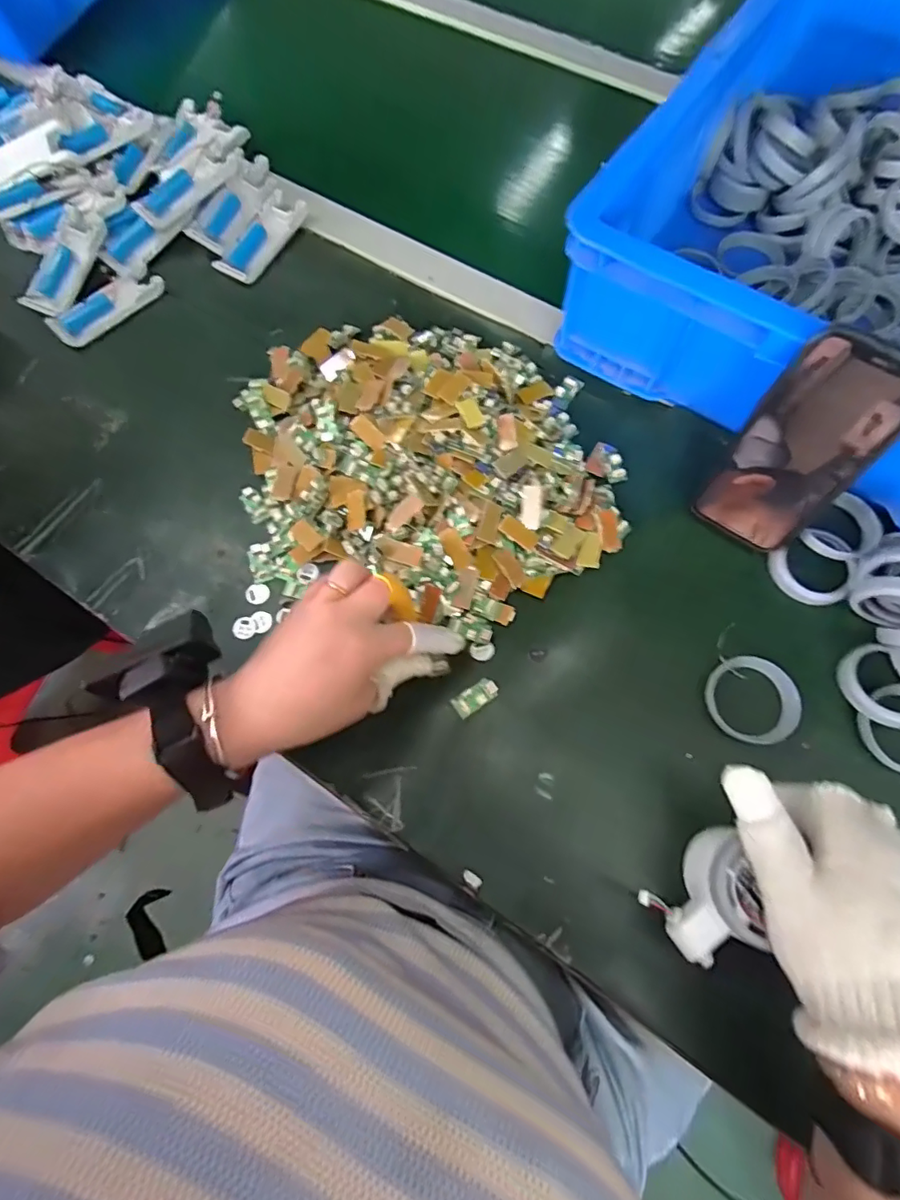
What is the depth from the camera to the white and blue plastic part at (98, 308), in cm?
50.6
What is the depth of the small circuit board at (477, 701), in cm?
37.3
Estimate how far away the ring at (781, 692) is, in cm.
37.0
